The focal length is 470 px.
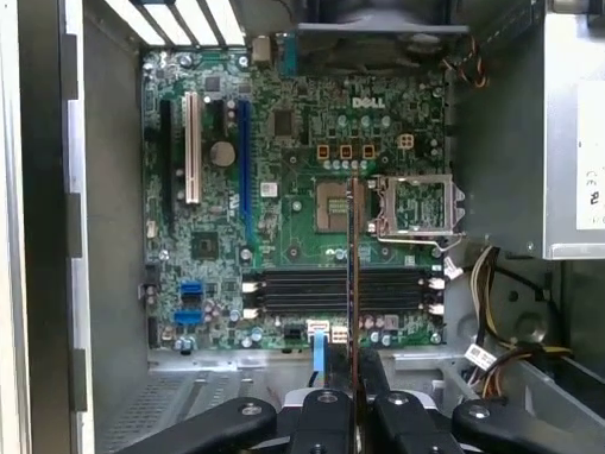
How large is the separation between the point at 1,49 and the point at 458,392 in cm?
45.5

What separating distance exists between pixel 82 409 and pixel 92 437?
16 mm

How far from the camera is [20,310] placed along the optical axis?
40.1 cm

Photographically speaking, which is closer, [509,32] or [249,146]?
[509,32]

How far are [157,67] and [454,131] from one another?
0.810ft

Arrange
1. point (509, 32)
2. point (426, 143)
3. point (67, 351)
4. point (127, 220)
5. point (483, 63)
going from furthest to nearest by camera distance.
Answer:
point (426, 143) > point (127, 220) > point (483, 63) > point (509, 32) > point (67, 351)

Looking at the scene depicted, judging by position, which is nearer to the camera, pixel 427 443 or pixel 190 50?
pixel 427 443

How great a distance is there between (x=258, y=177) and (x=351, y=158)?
77 millimetres

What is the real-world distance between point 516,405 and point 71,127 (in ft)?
1.177

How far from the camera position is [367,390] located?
13.1 cm

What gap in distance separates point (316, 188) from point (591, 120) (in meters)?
0.202

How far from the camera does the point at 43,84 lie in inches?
8.84

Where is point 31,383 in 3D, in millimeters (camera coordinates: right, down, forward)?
(-132, 76, 232)

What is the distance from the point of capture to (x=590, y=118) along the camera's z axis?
24.1 cm

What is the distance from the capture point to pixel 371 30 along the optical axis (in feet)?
0.777

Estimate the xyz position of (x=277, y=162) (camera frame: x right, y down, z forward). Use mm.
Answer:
(-20, -53, 382)

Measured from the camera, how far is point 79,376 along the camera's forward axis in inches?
9.31

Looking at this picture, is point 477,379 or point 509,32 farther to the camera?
point 477,379

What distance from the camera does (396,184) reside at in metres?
0.381

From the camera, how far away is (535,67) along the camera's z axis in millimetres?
248

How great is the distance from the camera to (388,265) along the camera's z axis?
387mm

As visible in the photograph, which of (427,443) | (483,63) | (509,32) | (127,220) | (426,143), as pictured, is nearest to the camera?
(427,443)

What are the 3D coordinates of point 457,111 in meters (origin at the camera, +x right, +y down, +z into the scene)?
(0.126, -0.095, 0.378)
